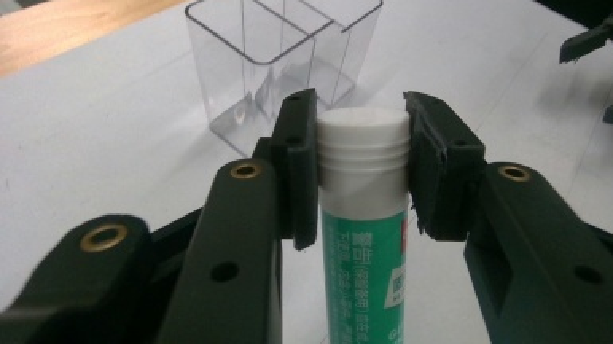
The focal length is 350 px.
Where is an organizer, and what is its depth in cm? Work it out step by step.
Location: (282, 27)
Opposite edges: (201, 88), (381, 3)
Size in the image = sqrt((381 - 201)^2 + (88 - 3)^2) = 199 px
Physical size ≈ 13.9 cm
Distance from the camera = focal length * physical size / size in the image = 350 * 13.9 / 199 = 24.4 cm
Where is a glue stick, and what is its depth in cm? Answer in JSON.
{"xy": [362, 132], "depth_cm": 9.8}
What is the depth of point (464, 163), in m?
0.08
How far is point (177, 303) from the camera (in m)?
0.05
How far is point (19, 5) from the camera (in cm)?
116.7
